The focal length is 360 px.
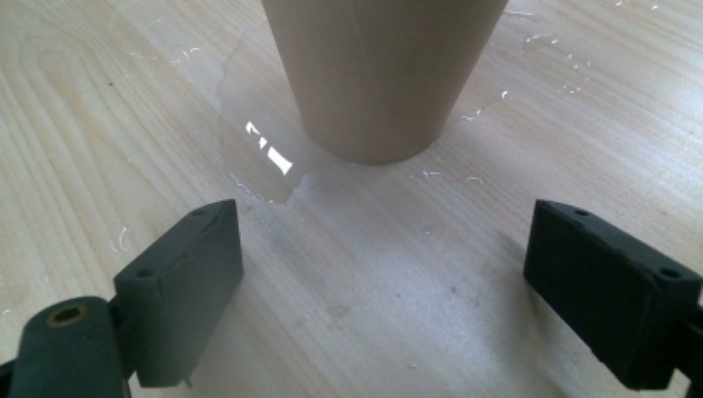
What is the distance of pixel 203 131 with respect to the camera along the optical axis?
127mm

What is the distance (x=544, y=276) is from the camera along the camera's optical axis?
8.4 cm

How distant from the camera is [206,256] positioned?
0.225 ft

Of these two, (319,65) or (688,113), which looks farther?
(688,113)

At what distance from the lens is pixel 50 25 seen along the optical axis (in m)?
0.156

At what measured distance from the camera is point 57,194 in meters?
0.115

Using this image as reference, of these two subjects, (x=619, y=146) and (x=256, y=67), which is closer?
(x=619, y=146)

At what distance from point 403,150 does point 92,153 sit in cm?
10.6

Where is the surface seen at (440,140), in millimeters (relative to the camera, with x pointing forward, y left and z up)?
(124, -31, 20)

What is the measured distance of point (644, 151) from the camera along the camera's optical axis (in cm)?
12.1

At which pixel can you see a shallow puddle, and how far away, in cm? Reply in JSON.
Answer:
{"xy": [264, 166], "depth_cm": 12.0}

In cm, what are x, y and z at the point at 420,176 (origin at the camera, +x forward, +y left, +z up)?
(11.7, -2.3, 0.7)

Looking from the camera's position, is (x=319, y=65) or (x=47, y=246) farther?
(x=47, y=246)

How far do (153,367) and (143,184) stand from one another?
7.6 centimetres

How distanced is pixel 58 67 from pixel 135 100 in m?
0.040

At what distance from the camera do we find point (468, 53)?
0.276 ft

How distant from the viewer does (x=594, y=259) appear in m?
0.069

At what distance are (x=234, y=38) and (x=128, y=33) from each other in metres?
0.047
